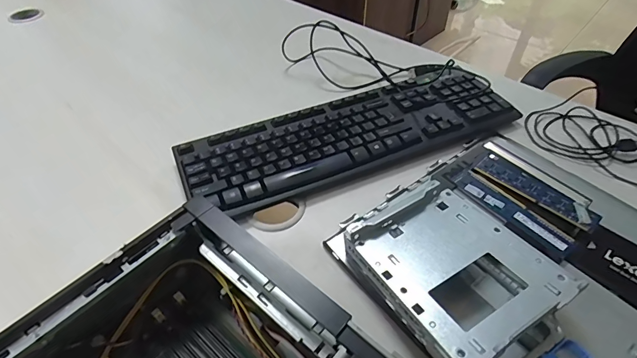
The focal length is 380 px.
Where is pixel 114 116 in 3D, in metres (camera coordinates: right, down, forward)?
(-0.303, -0.094, 0.563)

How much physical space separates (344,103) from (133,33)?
536 millimetres

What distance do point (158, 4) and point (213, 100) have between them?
0.436 m

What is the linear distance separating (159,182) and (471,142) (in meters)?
0.396

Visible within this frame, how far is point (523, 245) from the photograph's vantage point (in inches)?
12.92

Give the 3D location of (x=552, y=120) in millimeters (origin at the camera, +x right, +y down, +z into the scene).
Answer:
(318, -80, 516)

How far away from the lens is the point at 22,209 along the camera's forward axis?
0.448 m

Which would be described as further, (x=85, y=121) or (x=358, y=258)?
(x=85, y=121)

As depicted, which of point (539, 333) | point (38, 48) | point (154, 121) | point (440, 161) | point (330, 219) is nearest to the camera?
point (539, 333)

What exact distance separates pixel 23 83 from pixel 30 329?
588mm

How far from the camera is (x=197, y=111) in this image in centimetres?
57.8

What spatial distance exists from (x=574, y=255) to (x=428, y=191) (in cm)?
15.0

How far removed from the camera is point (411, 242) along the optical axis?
348mm

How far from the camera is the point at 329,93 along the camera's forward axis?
0.590m

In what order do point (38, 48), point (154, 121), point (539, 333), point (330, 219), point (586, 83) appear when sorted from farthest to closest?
point (586, 83) → point (38, 48) → point (154, 121) → point (330, 219) → point (539, 333)

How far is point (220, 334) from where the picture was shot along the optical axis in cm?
31.3

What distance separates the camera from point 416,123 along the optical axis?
0.497 m

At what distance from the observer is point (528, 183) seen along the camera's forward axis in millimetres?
418

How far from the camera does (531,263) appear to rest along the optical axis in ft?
1.030

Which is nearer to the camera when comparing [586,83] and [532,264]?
[532,264]

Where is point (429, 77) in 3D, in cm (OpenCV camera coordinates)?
(17.1, -15.6, 58.1)

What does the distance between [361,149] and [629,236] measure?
0.944ft

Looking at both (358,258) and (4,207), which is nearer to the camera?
(358,258)
